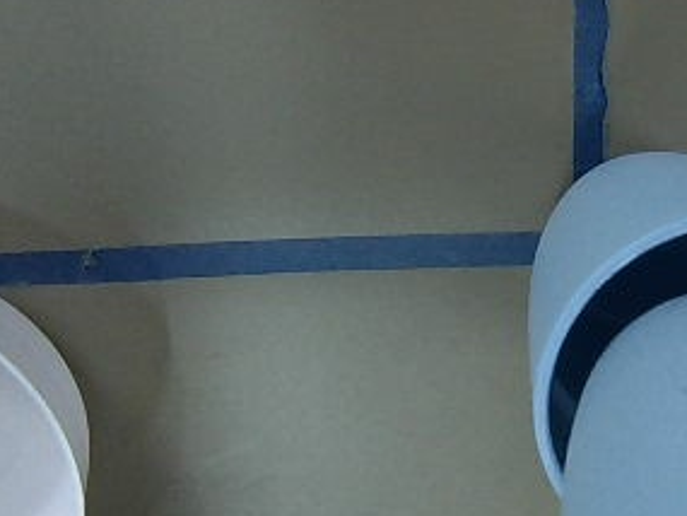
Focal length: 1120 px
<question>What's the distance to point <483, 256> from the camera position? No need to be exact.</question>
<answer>About 31cm.</answer>
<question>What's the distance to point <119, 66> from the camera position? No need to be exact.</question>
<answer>About 30cm.</answer>
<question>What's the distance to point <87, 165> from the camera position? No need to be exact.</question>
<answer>About 31cm.</answer>
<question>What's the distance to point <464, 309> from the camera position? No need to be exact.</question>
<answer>About 32cm.</answer>
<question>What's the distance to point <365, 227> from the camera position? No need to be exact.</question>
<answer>About 31cm.</answer>
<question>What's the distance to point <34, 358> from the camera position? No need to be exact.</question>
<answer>About 30cm.</answer>
